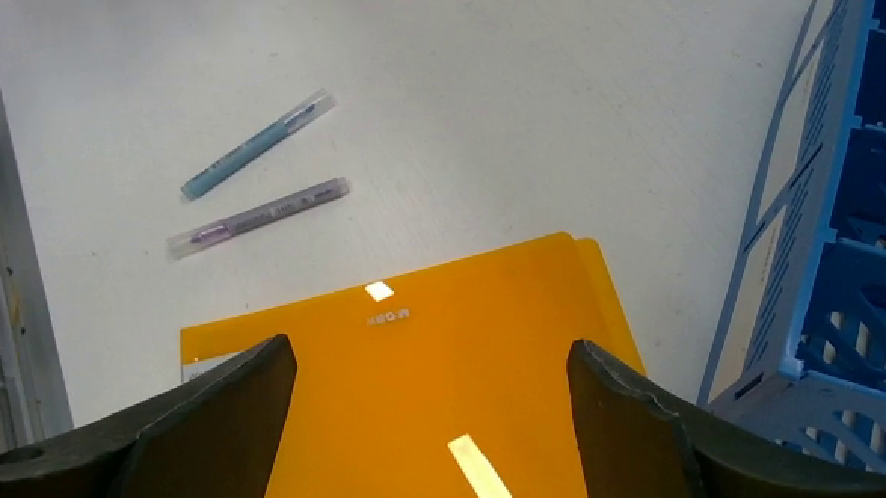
<question>Is the gap between the fingertips and the blue pen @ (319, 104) smaller than 70cm? Write 1 for yes and 0 for no.</question>
<answer>1</answer>
